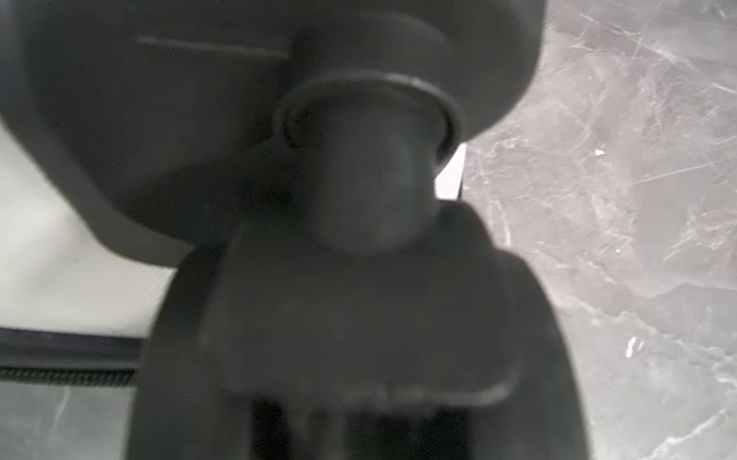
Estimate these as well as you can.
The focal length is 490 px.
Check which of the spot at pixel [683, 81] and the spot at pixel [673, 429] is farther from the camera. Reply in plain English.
The spot at pixel [683, 81] is the farther one.
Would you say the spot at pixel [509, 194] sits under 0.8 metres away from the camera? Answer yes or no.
yes
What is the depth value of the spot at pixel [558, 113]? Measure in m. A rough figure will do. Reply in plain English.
0.33 metres, roughly.
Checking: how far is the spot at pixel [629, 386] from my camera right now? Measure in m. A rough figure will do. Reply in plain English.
Roughly 0.29 metres.
